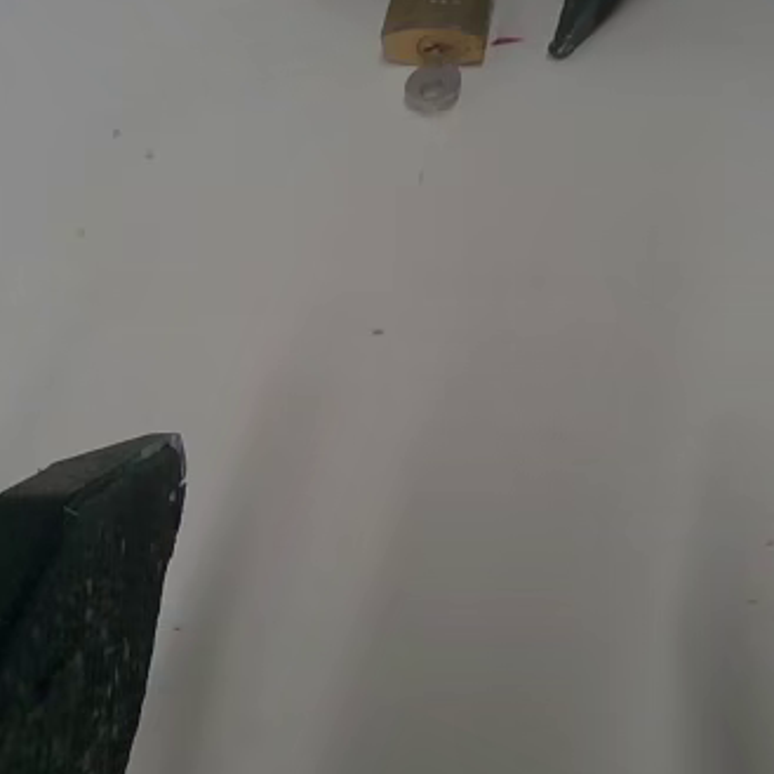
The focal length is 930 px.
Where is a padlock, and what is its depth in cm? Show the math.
Position in the image: (438, 8)
Edge pixels: (389, 1), (492, 1)
Span in pixels = 492 - 389 = 103 px
True span: about 2.3 cm
Depth = focal length * true span / span in pixels = 930 * 2.3 / 103 = 20.8 cm
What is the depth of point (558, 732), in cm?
13.5
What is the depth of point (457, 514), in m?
0.15
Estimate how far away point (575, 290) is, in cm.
17.4
